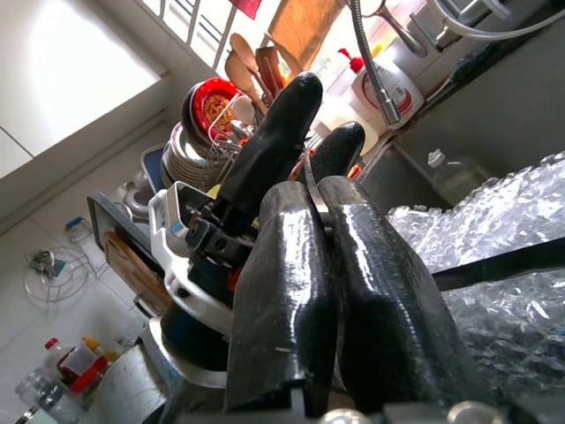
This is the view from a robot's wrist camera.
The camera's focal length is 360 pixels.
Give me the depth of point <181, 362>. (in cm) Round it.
It's 18 cm away.
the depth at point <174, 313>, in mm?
That's 185 mm.
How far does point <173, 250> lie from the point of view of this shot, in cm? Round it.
Its depth is about 18 cm.
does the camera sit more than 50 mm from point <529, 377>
yes
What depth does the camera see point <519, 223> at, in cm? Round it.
Looks like 14 cm.
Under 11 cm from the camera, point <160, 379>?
no
